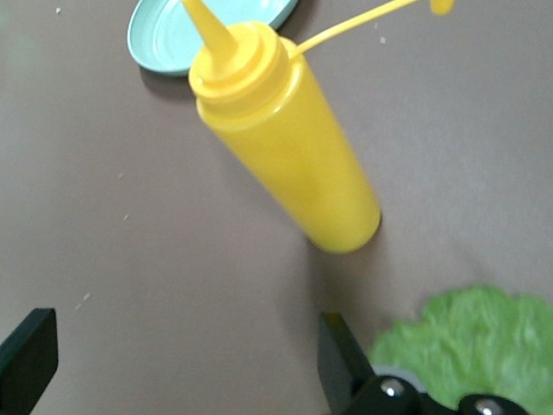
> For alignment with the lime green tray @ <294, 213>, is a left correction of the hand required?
I don't see the lime green tray anywhere in the frame.
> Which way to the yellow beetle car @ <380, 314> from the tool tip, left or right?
I can't see the yellow beetle car here.
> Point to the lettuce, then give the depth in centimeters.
<497, 341>, 20.2 centimeters
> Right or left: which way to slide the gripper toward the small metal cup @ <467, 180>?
I don't see the small metal cup anywhere in the frame.
